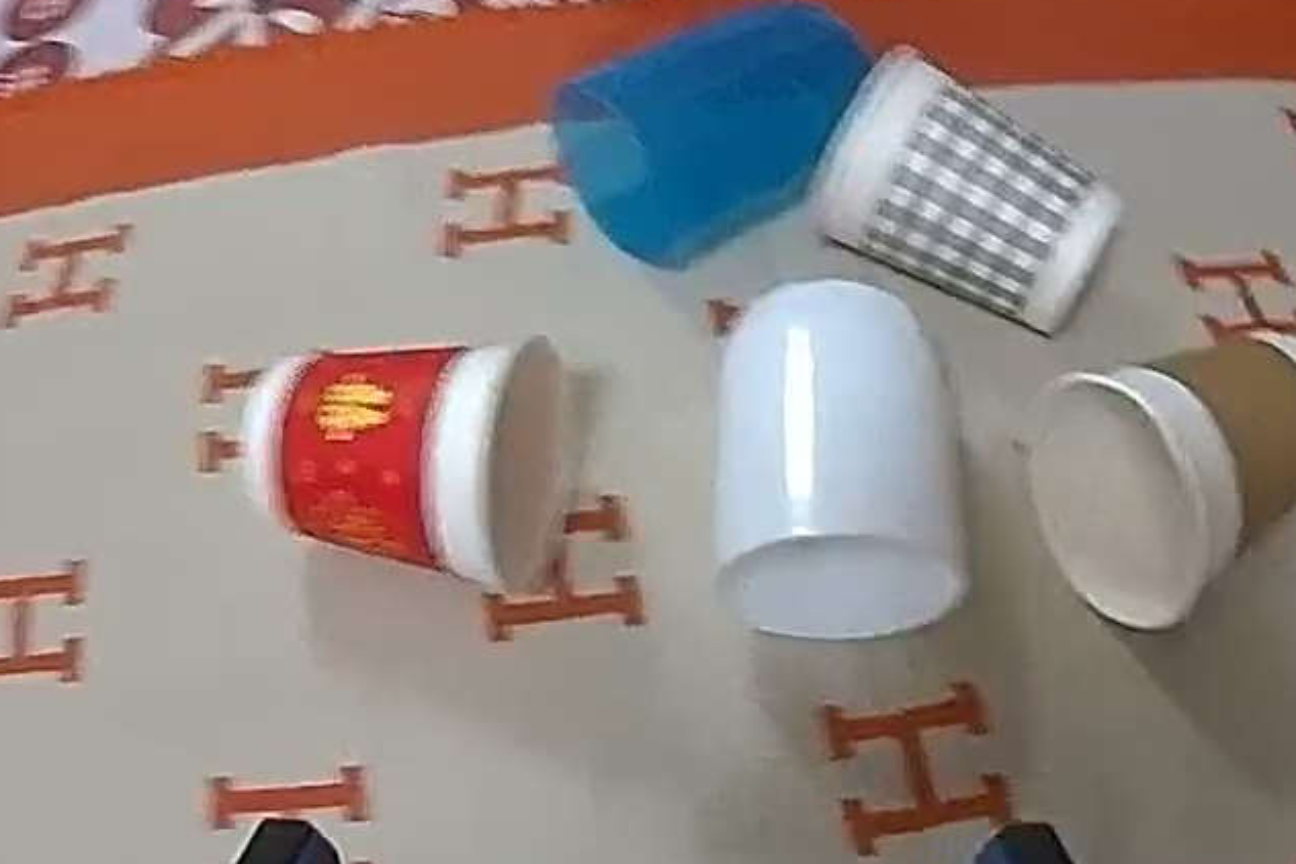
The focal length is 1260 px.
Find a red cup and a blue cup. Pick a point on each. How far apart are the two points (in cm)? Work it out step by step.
Red cup: at (426, 459), depth ~ 32.9 cm
Blue cup: at (699, 136), depth ~ 40.7 cm
Gap in the image plane ~ 13.3 cm
Depth gap = 40.7 - 32.9 = 7.8 cm
Straight-line distance = sqrt(gap in the image plane**2 + depth gap**2) = sqrt(13.3**2 + 7.8**2) = 15.4 cm
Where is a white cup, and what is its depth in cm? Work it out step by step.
Position in the image: (836, 412)
Opposite edges: (841, 281), (841, 639)
Span in the image = 639 - 281 = 358 px
Actual span ~ 10.4 cm
Depth = focal length * actual span / span in the image = 1260 * 10.4 / 358 = 36.6 cm
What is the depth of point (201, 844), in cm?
33.7
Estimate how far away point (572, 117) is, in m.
0.421
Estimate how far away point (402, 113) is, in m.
0.489
